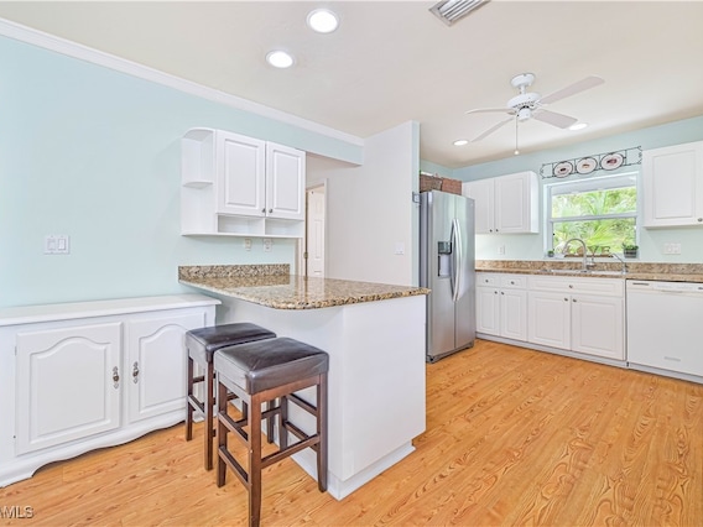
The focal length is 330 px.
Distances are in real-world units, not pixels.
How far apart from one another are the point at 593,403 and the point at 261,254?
290cm

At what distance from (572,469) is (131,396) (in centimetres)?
246

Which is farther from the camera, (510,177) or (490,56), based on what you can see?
(510,177)

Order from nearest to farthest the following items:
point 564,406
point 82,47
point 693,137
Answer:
point 82,47 < point 564,406 < point 693,137

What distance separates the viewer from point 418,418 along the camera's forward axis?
1.88 m

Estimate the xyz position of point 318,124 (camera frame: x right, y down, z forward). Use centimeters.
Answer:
(-34, -141, 334)

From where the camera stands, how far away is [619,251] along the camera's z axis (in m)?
3.84

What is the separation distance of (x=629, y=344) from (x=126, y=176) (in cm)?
450

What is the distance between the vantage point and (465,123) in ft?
11.0

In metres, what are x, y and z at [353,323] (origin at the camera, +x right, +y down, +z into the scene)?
(0.01, 0.28, 1.52)

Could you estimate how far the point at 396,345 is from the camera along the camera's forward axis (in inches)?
68.6

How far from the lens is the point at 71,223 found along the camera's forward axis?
203cm

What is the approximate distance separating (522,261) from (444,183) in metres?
1.63

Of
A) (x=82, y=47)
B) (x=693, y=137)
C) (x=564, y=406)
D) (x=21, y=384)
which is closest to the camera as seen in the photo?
(x=21, y=384)

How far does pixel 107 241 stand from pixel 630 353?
4499 millimetres

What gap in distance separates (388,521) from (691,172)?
3.93 m

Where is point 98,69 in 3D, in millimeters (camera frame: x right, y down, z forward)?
(-1655, -1264, 2111)

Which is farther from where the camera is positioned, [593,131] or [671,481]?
[593,131]

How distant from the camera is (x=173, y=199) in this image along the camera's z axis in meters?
2.43

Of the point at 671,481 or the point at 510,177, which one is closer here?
the point at 671,481

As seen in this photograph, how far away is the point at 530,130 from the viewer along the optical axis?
11.9 ft

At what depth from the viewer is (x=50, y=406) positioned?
165cm

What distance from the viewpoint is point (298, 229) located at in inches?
119
